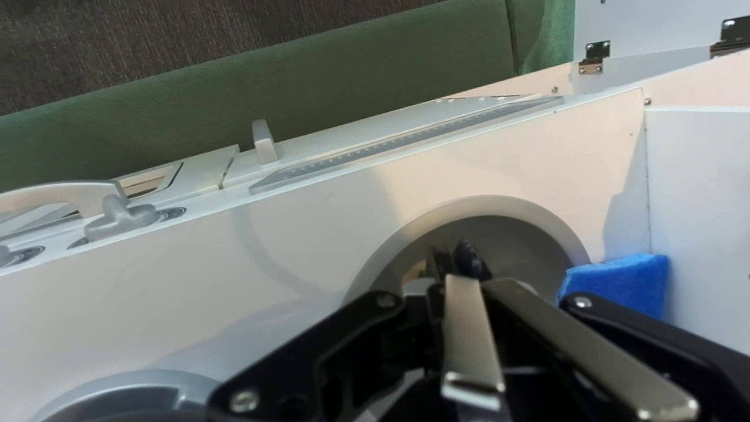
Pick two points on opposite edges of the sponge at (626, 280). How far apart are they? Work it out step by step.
Physical span ≈ 6.1 cm
Edge pixels: (567, 270), (667, 288)
Apparent span = sqrt((667 - 567)^2 + (288 - 270)^2) = 102 px
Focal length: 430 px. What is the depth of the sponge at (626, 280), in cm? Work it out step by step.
Depth = focal length * physical span / apparent span = 430 * 6.1 / 102 = 25.7 cm
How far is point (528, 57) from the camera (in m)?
0.665
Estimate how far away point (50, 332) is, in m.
0.187
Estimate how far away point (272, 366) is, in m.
0.087
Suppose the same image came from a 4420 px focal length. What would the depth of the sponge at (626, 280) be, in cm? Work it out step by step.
Depth = focal length * physical span / apparent span = 4420 * 6.1 / 102 = 264.3 cm
